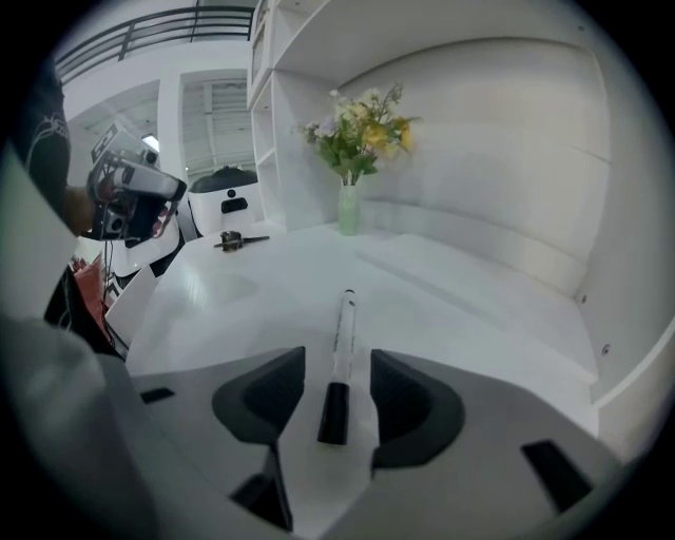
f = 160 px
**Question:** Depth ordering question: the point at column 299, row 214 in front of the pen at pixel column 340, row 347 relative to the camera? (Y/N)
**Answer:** N.

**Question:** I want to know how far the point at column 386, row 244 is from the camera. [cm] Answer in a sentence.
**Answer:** The point at column 386, row 244 lies at roughly 32.2 centimeters from the camera.

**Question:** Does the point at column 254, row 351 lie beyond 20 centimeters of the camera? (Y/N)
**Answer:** N.

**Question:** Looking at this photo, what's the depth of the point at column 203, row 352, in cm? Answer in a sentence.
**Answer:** The z-distance from the camera to the point at column 203, row 352 is 12.6 centimeters.

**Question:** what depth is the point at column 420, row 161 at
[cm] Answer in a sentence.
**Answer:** Along the camera's viewing axis, the point at column 420, row 161 is 31.2 centimeters out.

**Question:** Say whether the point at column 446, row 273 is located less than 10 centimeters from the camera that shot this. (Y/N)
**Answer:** N.

